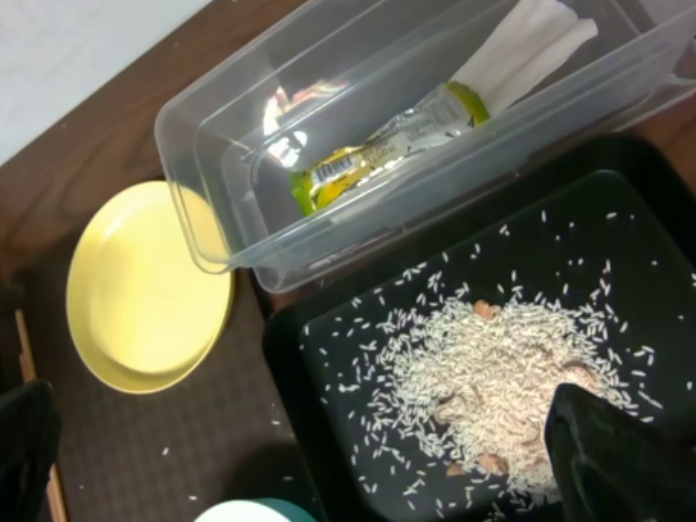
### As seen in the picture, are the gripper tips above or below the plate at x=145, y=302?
below

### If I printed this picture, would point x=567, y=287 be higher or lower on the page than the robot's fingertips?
higher

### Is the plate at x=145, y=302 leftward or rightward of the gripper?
left

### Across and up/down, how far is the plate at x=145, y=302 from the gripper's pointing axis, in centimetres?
left 13.9 and down 16.3

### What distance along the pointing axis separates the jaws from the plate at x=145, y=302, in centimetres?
31.4

